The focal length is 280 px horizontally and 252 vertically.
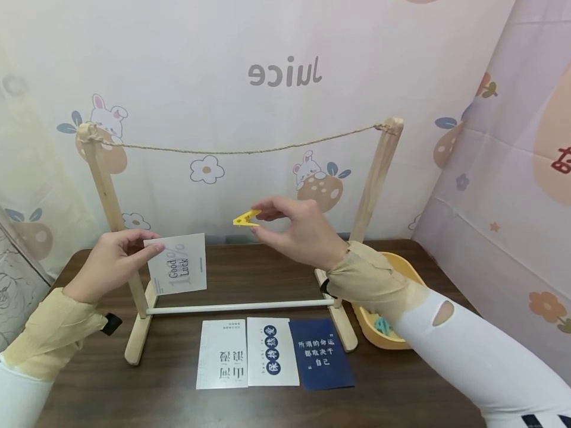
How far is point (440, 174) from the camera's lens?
0.73 m

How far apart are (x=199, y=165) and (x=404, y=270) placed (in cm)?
55.8

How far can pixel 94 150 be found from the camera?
0.33m

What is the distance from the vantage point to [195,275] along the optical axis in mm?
469

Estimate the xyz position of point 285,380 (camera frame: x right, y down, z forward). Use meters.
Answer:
(-0.001, 0.336, 0.506)

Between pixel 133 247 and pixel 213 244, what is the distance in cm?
44.1

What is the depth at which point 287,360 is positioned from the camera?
1.761 feet

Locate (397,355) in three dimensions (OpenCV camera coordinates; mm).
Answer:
(210, 302, 567)

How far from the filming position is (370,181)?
1.465 feet

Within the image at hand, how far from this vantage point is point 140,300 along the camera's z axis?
53.2 cm

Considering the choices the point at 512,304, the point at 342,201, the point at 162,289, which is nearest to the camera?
the point at 162,289

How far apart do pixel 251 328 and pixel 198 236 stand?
0.28 m

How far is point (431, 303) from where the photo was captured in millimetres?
337

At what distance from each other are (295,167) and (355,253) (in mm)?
389

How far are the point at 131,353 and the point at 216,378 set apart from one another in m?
0.17

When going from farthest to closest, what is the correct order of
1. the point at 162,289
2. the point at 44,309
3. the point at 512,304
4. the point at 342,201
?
the point at 342,201 → the point at 512,304 → the point at 162,289 → the point at 44,309

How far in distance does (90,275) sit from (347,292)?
32.8cm

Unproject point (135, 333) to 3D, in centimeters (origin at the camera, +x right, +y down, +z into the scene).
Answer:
(-30.5, 27.3, 52.9)

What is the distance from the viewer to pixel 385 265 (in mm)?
344

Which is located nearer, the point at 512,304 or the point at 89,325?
the point at 89,325

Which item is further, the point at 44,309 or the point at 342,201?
the point at 342,201

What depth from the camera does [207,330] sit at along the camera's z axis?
56.9 cm

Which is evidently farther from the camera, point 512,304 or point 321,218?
point 512,304
